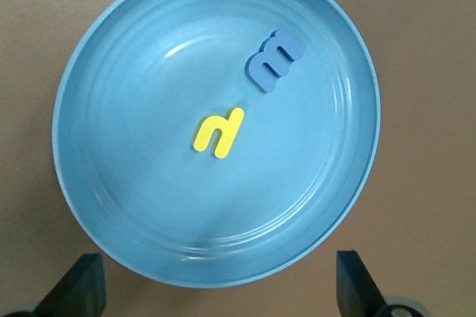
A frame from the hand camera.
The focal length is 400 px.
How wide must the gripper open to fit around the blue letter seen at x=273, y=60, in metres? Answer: 0.023 m
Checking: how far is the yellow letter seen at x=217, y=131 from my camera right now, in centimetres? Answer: 24.7 cm
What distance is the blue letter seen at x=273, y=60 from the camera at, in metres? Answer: 0.244 m
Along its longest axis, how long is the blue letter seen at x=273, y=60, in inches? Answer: 1.5 in
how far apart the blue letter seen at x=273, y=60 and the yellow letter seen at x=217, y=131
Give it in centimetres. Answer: 5.6 cm
